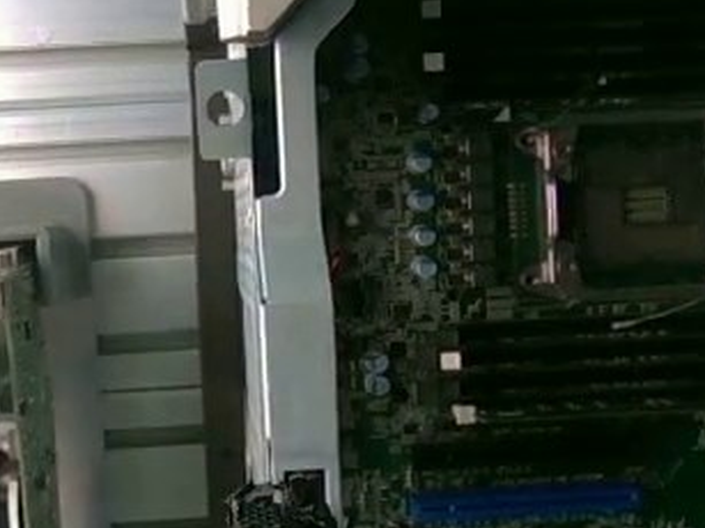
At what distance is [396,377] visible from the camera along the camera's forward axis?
14.43 inches

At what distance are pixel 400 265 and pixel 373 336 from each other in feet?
0.099

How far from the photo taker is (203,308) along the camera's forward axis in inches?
14.05

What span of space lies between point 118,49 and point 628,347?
0.239m

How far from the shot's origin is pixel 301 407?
21.0 cm

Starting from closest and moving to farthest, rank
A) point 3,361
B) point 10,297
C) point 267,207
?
point 267,207 → point 10,297 → point 3,361

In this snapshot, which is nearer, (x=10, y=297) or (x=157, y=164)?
(x=10, y=297)

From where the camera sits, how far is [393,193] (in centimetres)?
36.3

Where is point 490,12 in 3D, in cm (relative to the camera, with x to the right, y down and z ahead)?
(5.3, -9.9, 36.2)

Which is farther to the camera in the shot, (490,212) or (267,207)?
(490,212)

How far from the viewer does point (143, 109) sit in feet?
1.198

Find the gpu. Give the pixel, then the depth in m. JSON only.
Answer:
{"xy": [28, 430], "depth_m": 0.291}

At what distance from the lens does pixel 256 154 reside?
8.75 inches

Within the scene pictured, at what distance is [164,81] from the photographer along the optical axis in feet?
1.202

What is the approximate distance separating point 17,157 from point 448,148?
17.5 cm

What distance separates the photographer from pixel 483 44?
363mm

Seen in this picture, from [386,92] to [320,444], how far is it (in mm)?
187

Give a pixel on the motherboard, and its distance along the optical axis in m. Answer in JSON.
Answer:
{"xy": [607, 384], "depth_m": 0.377}

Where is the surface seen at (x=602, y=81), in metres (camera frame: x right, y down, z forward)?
(0.098, -0.073, 0.374)
